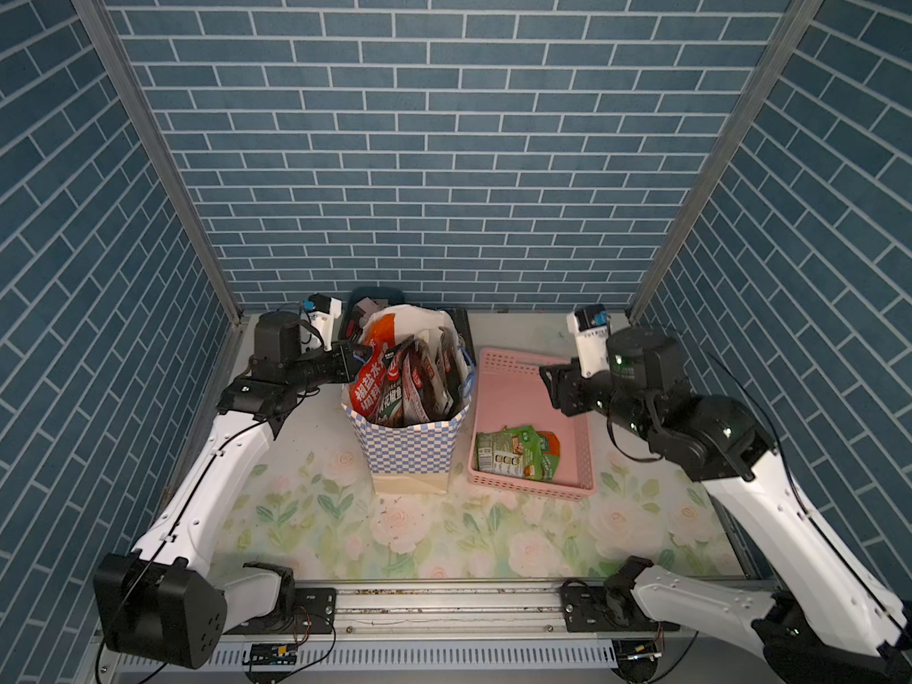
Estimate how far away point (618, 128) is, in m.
0.883
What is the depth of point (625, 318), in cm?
125.3
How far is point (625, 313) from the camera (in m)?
1.274
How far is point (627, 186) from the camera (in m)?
0.984
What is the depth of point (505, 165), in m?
0.940
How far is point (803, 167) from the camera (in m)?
0.730
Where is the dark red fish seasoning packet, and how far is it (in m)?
(452, 370), 0.798 m
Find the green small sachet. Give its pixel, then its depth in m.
(526, 451), 0.907 m
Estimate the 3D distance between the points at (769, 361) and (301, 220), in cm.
104.7
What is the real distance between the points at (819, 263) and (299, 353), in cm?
85.5
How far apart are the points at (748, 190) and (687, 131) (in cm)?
17.3
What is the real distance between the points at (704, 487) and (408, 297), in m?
0.898
